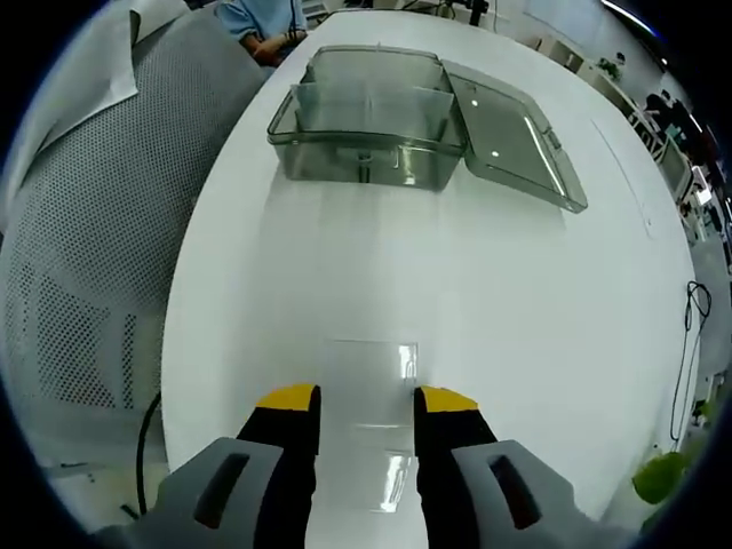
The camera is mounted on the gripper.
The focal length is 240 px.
- Based on this photo, what's the distance between the spot at pixel (229, 411) and the box at (366, 127) (cm)?
= 22.3
- What's the range from the camera to the box at (366, 127) (cm)?
= 16.4
- Estimate the distance between the camera and the spot at pixel (315, 260). In cm, please.
= 14.1
